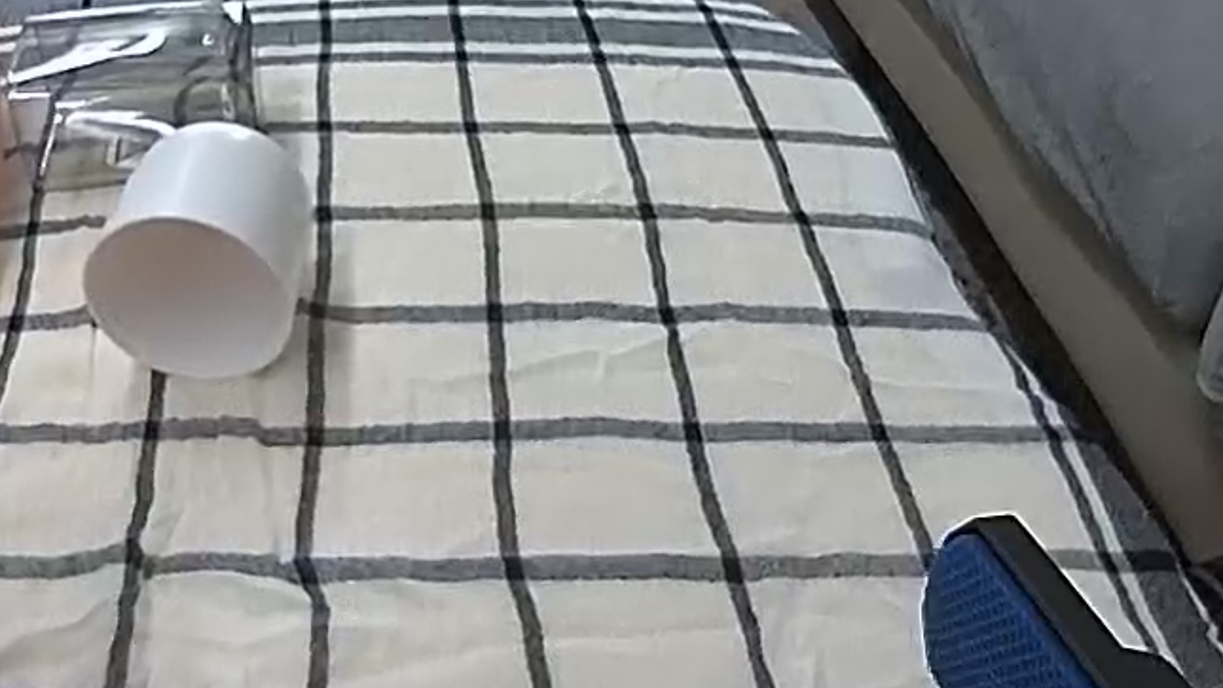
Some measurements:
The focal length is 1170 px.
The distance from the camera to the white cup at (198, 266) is 0.348 meters.
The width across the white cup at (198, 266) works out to 0.061 meters.
